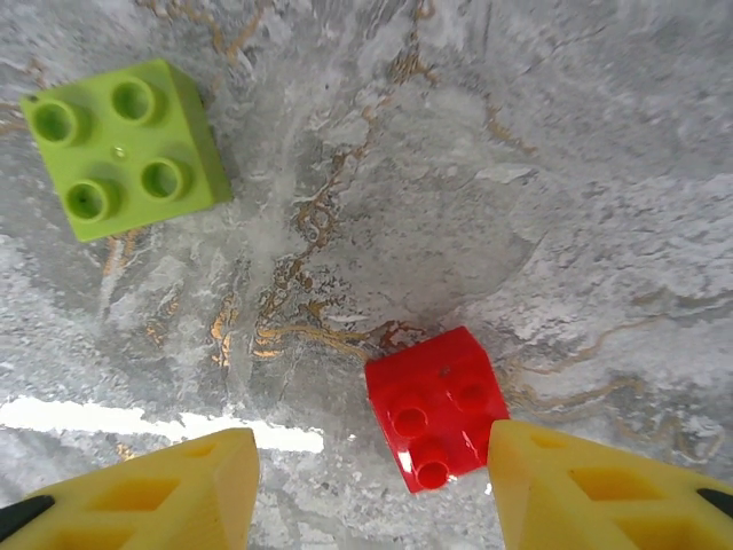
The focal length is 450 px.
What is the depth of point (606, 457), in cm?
7.3
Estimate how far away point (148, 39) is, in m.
0.107
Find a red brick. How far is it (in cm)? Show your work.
Position in the image: (439, 407)
Edge pixels: (415, 344), (466, 474)
Apparent span = √((466 - 415)² + (474 - 344)²) = 140 px
Actual span ≈ 3.6 cm
Distance from the camera = focal length × actual span / apparent span = 450 × 3.6 / 140 = 11.6 cm
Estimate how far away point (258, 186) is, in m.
0.116
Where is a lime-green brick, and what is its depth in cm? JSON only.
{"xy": [125, 147], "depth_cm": 9.3}
